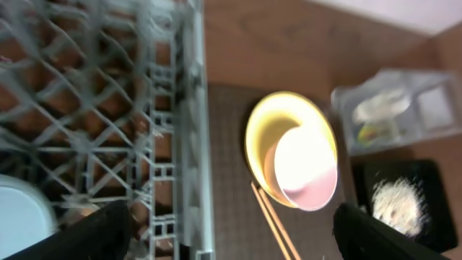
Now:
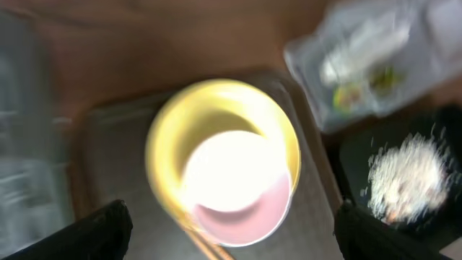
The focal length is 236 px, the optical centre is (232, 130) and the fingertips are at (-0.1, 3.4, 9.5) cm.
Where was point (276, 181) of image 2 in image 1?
[324, 173]
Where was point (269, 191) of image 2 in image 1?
[318, 178]
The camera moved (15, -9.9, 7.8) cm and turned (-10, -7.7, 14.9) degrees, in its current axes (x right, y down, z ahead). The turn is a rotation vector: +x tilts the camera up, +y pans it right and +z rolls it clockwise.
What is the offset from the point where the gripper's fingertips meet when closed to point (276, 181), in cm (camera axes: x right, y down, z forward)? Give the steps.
Same point in image 1: (324, 173)
Lens distortion: small
Corrected for the turn = (324, 173) rotated by (10, 7.7, -14.9) degrees = (365, 102)
Shift in x = 365 - 276 = 89 px
Pixels from centre = 365 - 232 = 133 px
Depth = (focal length · move right - pixels from centre · move ahead) / shift = (236 · 15 - 133 · 7.8) / 89 = (3540 - 1037.4) / 89 = 2502.6 / 89 = 28.1 cm
Right of the camera = (x - centre x) · depth / focal length = (276 - 232) · 28.1 / 236 = 5.2 cm
Down from the camera = (y - centre y) · depth / focal length = (181 - 130) · 28.1 / 236 = 6.1 cm
Offset = (right, down, depth) - fingertips = (5.2, 6.1, 28.1) - (-0.1, 3.4, 9.5) = (5.3, 2.7, 18.6) cm
If I closed now, would that point be between the fingertips? no
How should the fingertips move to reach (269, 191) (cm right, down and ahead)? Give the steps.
Same point in image 1: (318, 178)
Lens distortion: small
Corrected for the turn = (318, 178) rotated by (10, 7.7, -14.9) degrees = (359, 109)
Shift in x = 359 - 269 = 90 px
Pixels from centre = 359 - 232 = 127 px
Depth = (focal length · move right - pixels from centre · move ahead) / shift = (236 · 15 - 127 · 7.8) / 90 = (3540 - 990.6) / 90 = 2549.4 / 90 = 28.3 cm
Right of the camera = (x - centre x) · depth / focal length = (269 - 232) · 28.3 / 236 = 4.4 cm
Down from the camera = (y - centre y) · depth / focal length = (191 - 130) · 28.3 / 236 = 7.3 cm
Offset = (right, down, depth) - fingertips = (4.4, 7.3, 28.3) - (-0.1, 3.4, 9.5) = (4.5, 3.9, 18.8) cm
If I closed now, would that point be between the fingertips? no
